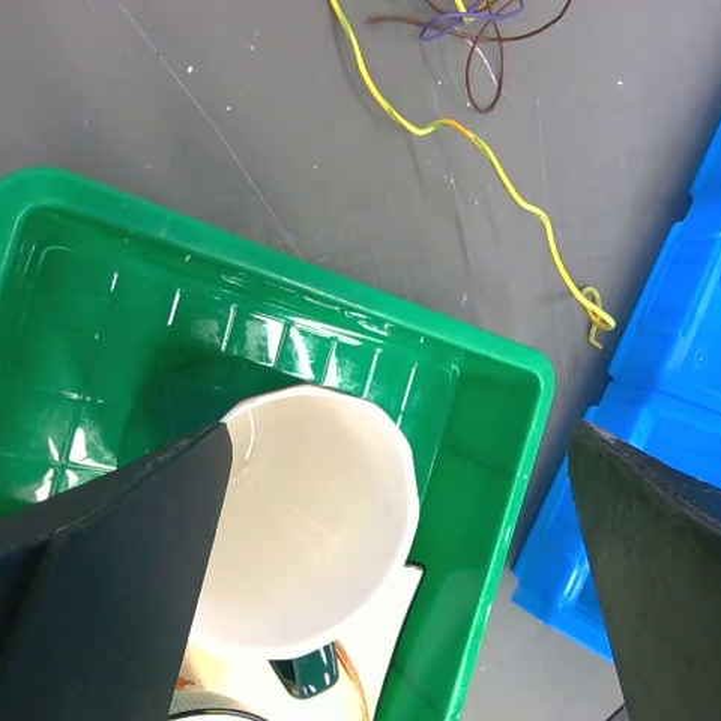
Before grasping the green tray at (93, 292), does the gripper need to go left? Answer yes or no.
Answer: yes
What depth would a depth sensor at the camera report for the green tray, in centimeters?
Answer: ~23.3 cm
